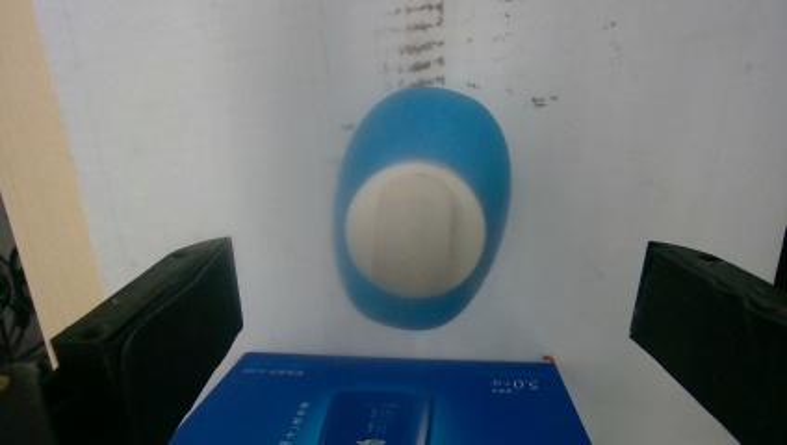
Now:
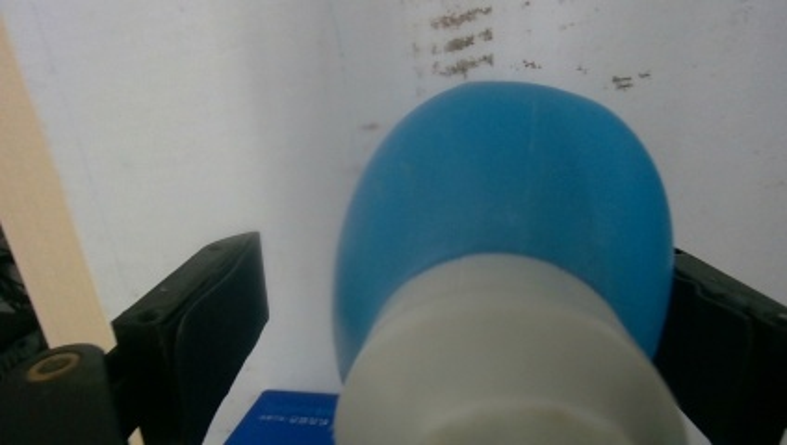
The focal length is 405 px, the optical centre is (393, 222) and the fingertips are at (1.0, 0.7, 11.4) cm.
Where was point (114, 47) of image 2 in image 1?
[135, 51]
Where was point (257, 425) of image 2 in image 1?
[240, 376]
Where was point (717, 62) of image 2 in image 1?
[603, 91]
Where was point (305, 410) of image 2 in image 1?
[283, 364]
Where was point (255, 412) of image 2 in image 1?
[239, 367]
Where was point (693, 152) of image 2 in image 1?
[588, 157]
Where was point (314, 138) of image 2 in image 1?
[301, 134]
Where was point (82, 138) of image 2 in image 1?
[98, 125]
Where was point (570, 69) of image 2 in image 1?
[501, 90]
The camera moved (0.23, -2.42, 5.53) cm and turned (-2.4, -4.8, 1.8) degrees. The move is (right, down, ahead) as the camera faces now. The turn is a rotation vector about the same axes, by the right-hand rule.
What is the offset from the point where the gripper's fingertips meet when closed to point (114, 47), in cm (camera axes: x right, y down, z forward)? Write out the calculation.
In image 1: (135, 51)
Lens distortion: small
With the camera's turn undone = (135, 51) rotated by (2.4, 4.8, -1.8) degrees = (171, 47)
Shift in x = 171 − 114 = 57 px
Pixels from centre = 171 − 393 = -222 px
Depth = (focal length × move right − pixels from centre × move ahead) ÷ shift = (405 × 0.23 − (-222) × 5.53) ÷ 57 = (93.15 − (-1227.66)) ÷ 57 = 1320.81 ÷ 57 = 23.2 cm
Right of the camera ≈ -16.3 cm
Down from the camera ≈ -10.2 cm
Offset = (right, down, depth) − fingertips = (-16.3, -10.2, 23.2) − (1.0, 0.7, 11.4) = (-17.3, -10.9, 11.8) cm
Between the fingers? no
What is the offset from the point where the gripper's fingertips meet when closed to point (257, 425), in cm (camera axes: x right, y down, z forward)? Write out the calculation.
In image 1: (240, 376)
Lens distortion: small
With the camera's turn undone = (240, 376) rotated by (2.4, 4.8, -1.8) degrees = (284, 357)
Shift in y = 357 − 425 = -68 px
Pixels from centre = 357 − 222 = 135 px
Depth = (focal length × move down − pixels from centre × move ahead) ÷ shift = (405 × (-2.42) − 135 × 5.53) ÷ (-68) = (-980.1 − 746.55) ÷ (-68) = -1726.65 ÷ (-68) = 25.4 cm
Right of the camera ≈ -8.7 cm
Down from the camera ≈ 12.9 cm
Offset = (right, down, depth) − fingertips = (-8.7, 12.9, 25.4) − (1.0, 0.7, 11.4) = (-9.7, 12.2, 14.0) cm
Between the fingers? no
